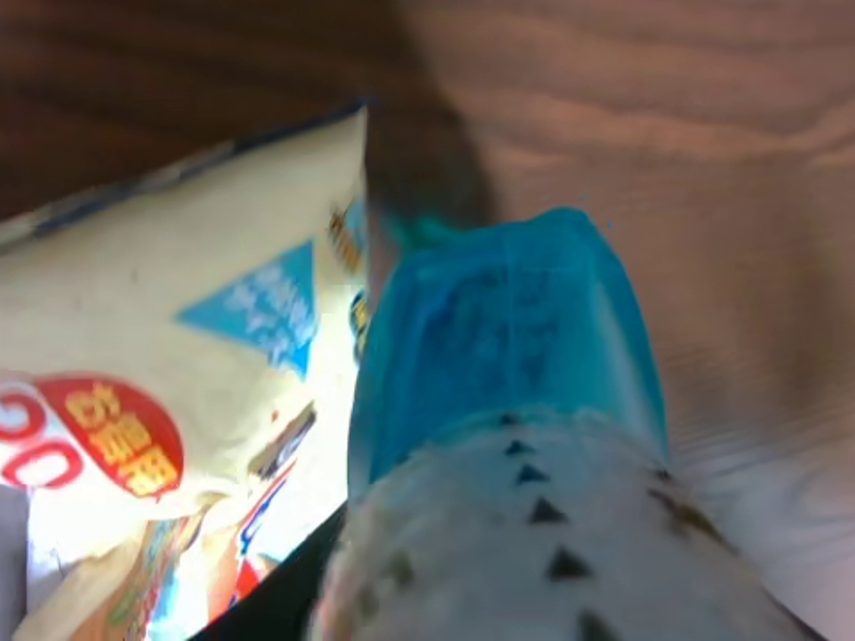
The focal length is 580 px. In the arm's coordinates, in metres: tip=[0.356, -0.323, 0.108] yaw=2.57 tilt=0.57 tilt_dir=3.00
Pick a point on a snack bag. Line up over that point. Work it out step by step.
Snack bag: at (143, 317)
Going straight down, the gripper lands at: (356, 389)
Error right in the image ≈ -0.047 m
Error up in the image ≈ 0.030 m
Image right, in the arm's axes = (cos(yaw), sin(yaw)) = (cos(2.57), sin(2.57)) = (-0.841, 0.541)
Image up, in the arm's axes = (-sin(yaw), cos(yaw)) = (-0.541, -0.841)
Move = error right * image right + error up * image up = -0.047 * (-0.841, 0.541) + 0.030 * (-0.541, -0.841) = (0.023, -0.051) m
New position = tip + move = (0.356, -0.323) + (0.023, -0.051) = (0.379, -0.374) m
Length of the move = sqrt(0.023^2 + (-0.051)^2) = 0.056 m
Lined up already (within 0.02 m)? 0.056 >= 0.02, so no
